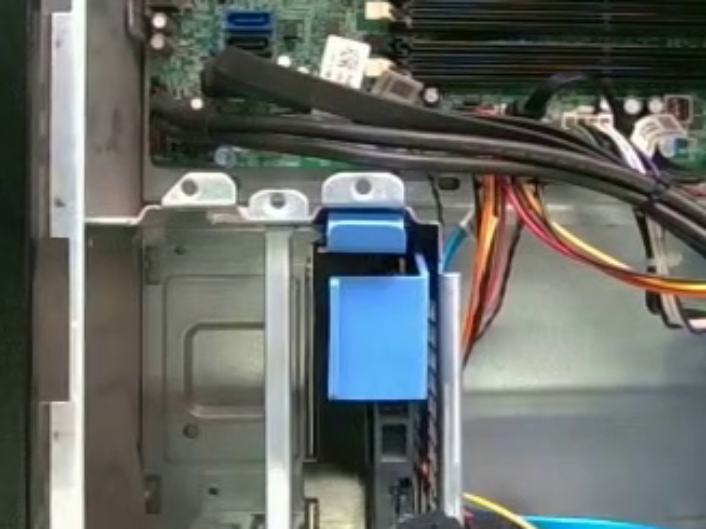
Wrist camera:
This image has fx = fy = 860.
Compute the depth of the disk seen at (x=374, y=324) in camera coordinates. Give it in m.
The camera is 0.181 meters from the disk seen at (x=374, y=324).

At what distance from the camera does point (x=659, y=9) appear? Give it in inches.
Somewhere near 12.4 inches.

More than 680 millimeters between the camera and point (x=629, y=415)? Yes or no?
no

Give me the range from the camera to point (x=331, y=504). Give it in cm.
It's 18.8 centimeters away.

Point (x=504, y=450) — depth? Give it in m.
0.342 meters.

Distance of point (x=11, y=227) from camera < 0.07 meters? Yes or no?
no

